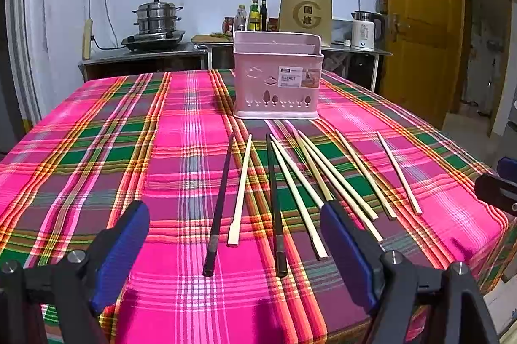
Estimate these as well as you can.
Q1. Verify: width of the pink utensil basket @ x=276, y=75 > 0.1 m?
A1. yes

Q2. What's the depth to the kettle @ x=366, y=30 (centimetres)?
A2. Roughly 126.6 cm.

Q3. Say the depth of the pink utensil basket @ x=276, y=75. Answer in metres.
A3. I'd say 0.399 m.

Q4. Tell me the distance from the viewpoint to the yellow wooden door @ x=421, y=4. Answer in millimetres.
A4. Around 1259 mm.

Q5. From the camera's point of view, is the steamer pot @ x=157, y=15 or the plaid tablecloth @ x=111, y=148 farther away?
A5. I'd go with the steamer pot.

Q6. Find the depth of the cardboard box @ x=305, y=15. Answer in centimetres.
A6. Estimated at 123.9 cm.

